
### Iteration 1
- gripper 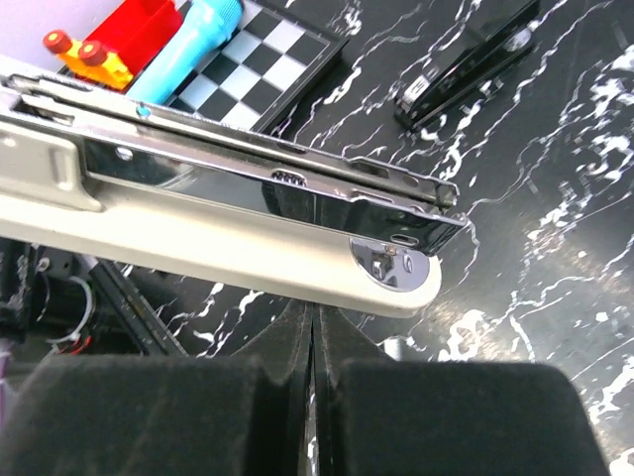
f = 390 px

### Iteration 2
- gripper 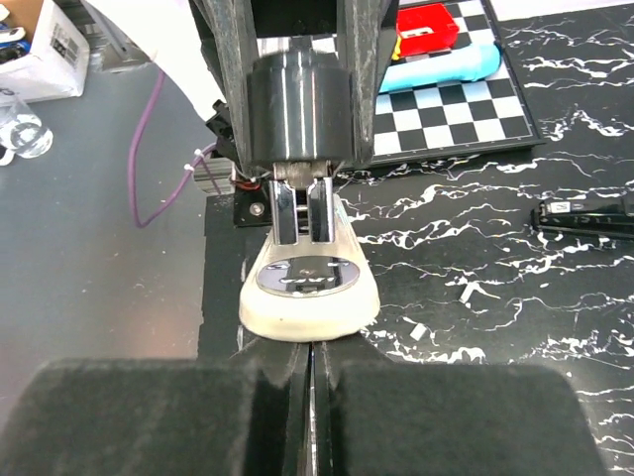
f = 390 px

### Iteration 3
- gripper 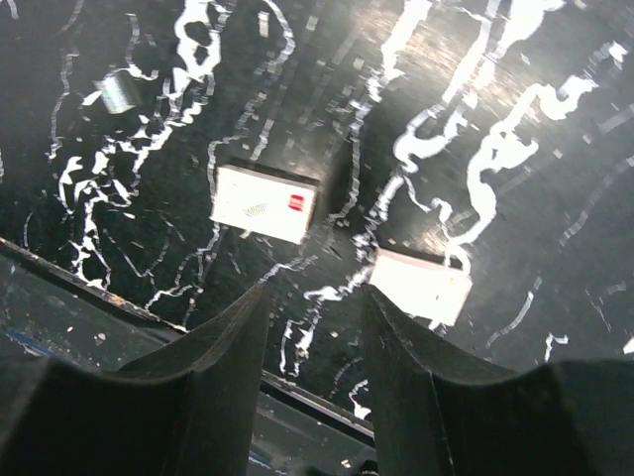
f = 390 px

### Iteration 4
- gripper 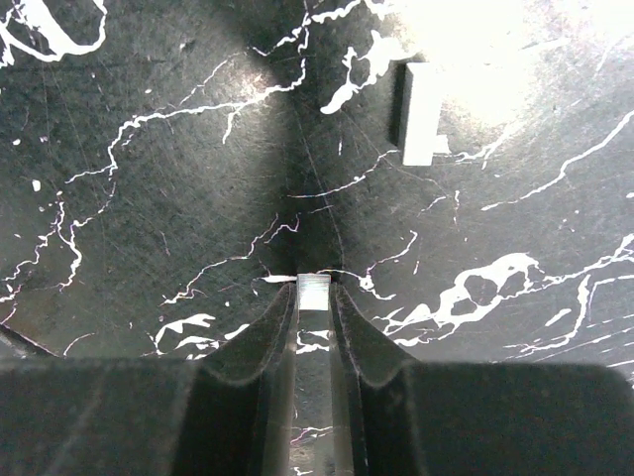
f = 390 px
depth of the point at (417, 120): 10 cm
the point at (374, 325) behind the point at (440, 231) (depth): 3 cm
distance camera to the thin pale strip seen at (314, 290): 15 cm
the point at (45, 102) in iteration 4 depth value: 11 cm
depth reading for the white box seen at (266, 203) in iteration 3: 21 cm
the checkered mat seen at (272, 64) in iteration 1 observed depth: 42 cm
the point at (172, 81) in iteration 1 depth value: 42 cm
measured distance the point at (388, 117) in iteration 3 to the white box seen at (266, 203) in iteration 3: 8 cm
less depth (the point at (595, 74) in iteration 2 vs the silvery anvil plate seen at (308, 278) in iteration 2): The silvery anvil plate seen at (308, 278) in iteration 2
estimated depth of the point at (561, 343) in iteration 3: 23 cm
